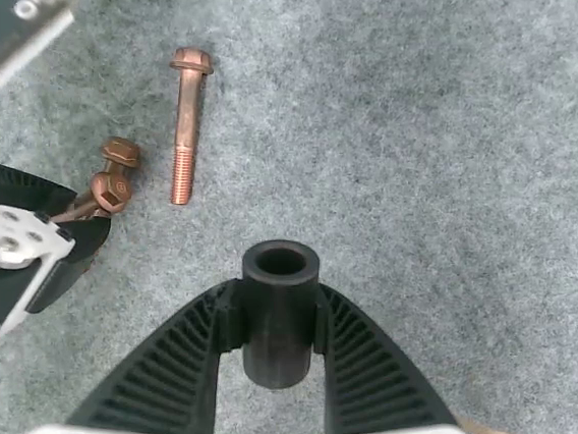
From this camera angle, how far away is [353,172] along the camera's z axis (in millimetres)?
227

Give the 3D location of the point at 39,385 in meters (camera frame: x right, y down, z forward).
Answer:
(-0.140, 0.095, 0.262)

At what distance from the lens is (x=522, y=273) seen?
0.721ft

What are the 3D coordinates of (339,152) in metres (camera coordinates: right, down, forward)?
(0.025, -0.032, 0.228)

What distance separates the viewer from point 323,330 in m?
0.119

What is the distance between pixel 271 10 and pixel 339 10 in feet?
0.109

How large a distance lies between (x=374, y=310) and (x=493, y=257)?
63 mm

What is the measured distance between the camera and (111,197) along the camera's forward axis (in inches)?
8.93

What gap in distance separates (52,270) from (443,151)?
0.175 metres

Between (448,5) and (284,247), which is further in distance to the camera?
(448,5)

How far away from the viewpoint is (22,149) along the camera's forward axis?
25.1 centimetres

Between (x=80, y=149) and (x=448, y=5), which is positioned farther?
(x=80, y=149)

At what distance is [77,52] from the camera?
242 millimetres

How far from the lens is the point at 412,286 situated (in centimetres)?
22.8

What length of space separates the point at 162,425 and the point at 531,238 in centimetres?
19.6

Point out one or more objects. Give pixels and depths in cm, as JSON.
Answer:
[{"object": "sleeve", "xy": [279, 282], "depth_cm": 11.1}]

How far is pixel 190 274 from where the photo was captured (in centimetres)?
24.4

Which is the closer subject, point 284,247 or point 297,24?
point 284,247
